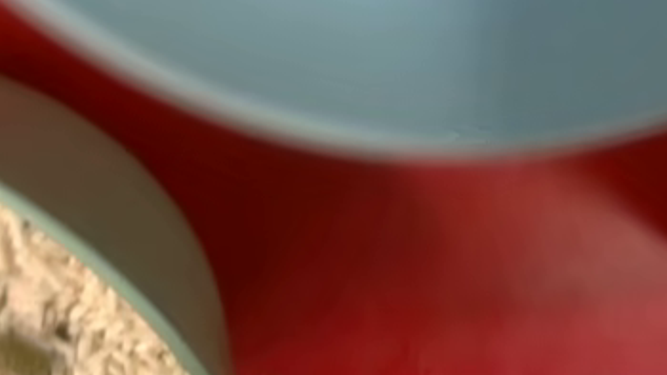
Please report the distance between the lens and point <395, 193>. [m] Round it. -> About 0.12m.
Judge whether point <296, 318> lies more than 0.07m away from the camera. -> yes
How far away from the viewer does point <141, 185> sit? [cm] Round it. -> Point <141, 185> sits about 9cm away.
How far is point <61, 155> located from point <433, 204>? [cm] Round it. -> I get 7cm.
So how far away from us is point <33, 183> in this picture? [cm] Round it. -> About 6cm from the camera.
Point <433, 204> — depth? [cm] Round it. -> Close to 12cm.
